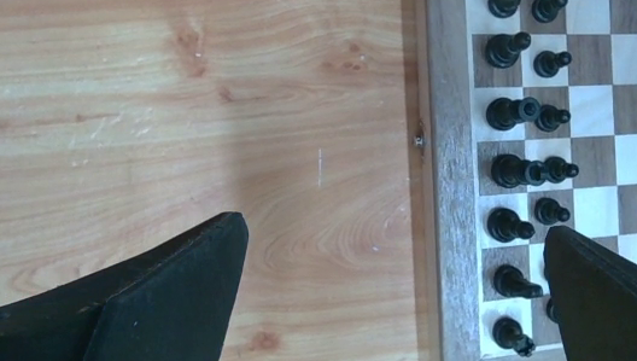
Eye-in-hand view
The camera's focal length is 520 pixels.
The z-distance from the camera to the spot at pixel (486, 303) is 292 mm.
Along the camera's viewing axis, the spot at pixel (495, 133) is 288 mm out.
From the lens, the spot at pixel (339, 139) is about 308 mm away.
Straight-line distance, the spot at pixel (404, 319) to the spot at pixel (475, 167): 102 mm.
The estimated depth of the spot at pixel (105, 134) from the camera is 299 mm.
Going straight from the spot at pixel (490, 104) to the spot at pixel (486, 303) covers 115 mm.
